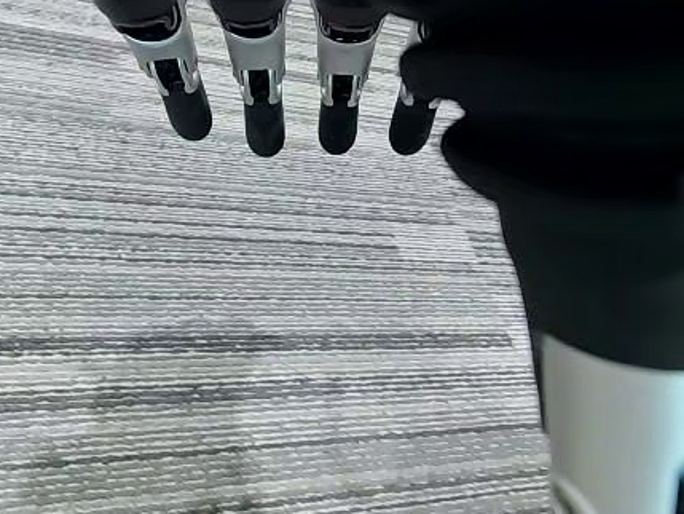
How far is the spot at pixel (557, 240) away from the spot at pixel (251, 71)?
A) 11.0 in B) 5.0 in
B) 5.0 in
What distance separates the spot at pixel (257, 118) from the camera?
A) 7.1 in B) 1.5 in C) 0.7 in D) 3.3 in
A) 7.1 in
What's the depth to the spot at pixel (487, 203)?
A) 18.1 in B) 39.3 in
A) 18.1 in
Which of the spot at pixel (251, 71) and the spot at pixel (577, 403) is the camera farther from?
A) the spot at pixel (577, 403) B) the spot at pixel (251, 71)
B) the spot at pixel (251, 71)
